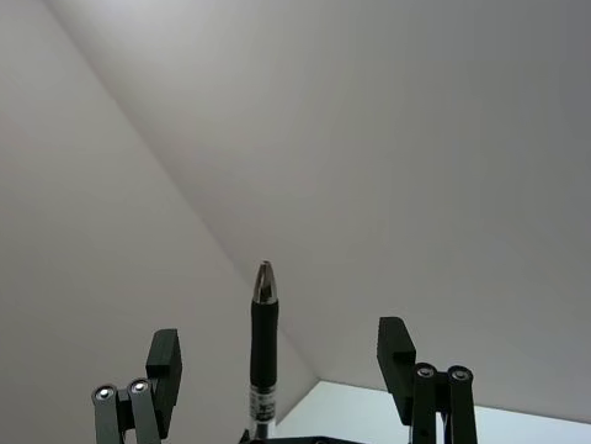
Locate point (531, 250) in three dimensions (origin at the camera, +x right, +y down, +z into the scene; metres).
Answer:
(0.202, 0.025, 0.428)

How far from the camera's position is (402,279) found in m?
0.594

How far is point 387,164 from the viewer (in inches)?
19.09

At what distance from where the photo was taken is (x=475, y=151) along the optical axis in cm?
40.2

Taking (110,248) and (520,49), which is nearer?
(520,49)

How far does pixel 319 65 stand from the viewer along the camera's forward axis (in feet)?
1.515

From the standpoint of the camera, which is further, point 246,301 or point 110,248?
point 246,301

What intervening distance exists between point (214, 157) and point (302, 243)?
0.182 m

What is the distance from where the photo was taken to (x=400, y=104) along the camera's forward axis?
0.425 metres

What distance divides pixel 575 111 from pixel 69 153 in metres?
0.708

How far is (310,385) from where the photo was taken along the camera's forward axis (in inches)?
38.87

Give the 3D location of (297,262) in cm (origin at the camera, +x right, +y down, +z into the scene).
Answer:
(0.2, 6.1, 75.3)

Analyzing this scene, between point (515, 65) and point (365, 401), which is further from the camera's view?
point (365, 401)

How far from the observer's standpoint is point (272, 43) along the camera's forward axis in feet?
1.599

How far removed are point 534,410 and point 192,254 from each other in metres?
0.565

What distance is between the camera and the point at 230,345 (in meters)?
0.888

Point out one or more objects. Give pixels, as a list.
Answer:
- pen [264,334]

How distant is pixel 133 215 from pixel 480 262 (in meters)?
0.566
